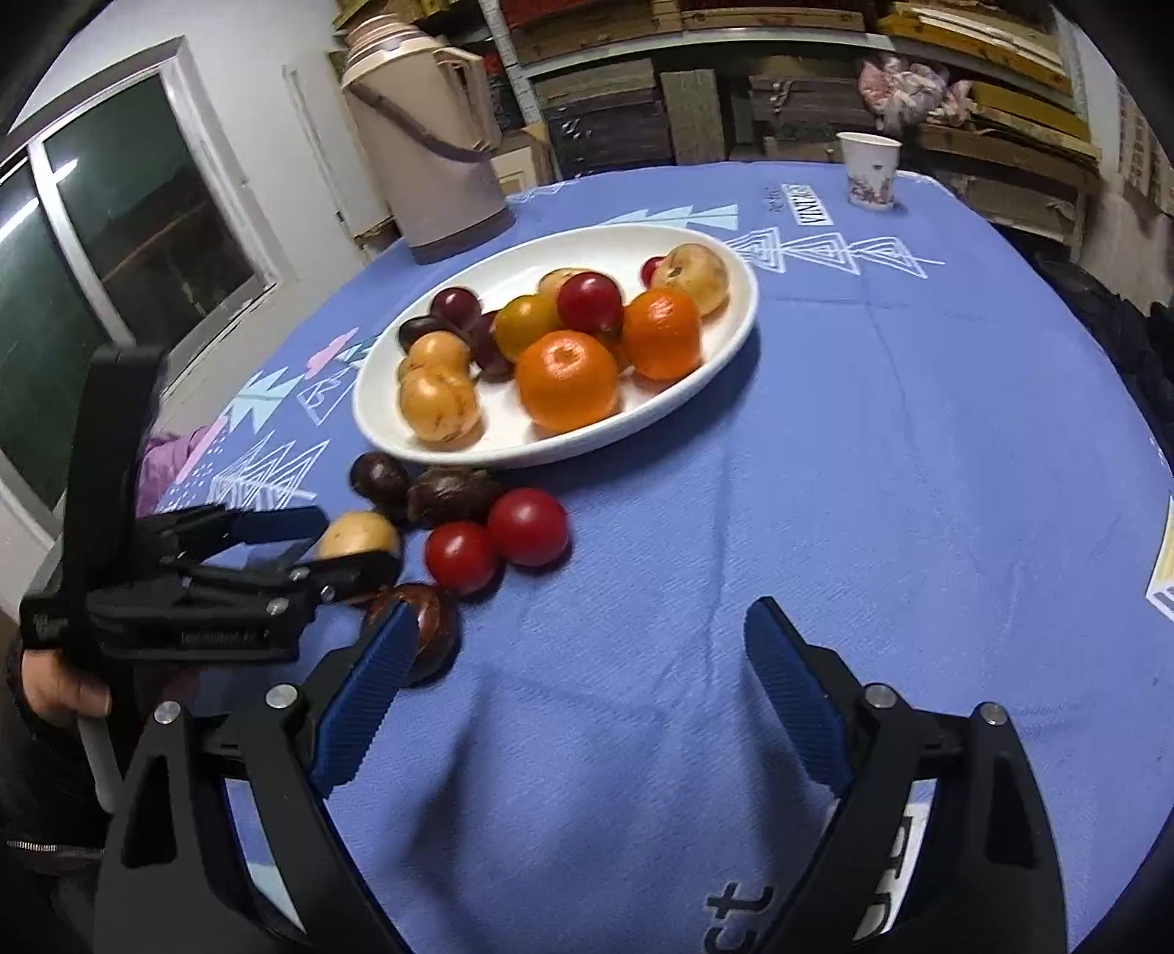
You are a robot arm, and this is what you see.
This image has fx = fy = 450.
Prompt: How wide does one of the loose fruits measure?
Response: 3.2cm

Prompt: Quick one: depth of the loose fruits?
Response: 16.6cm

